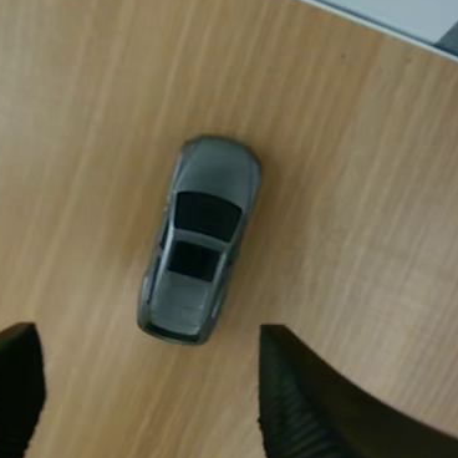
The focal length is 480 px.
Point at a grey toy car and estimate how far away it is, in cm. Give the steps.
Location: (217, 179)
Edges: (171, 341), (227, 140)
Span in pixels = √((227 − 171)² + (341 − 140)²) = 209 px
True span ≈ 6.6 cm
Depth = focal length × true span / span in pixels = 480 × 6.6 / 209 = 15.2 cm
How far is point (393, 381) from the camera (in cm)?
16.5
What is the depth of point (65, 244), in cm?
16.5
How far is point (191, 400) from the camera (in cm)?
17.3
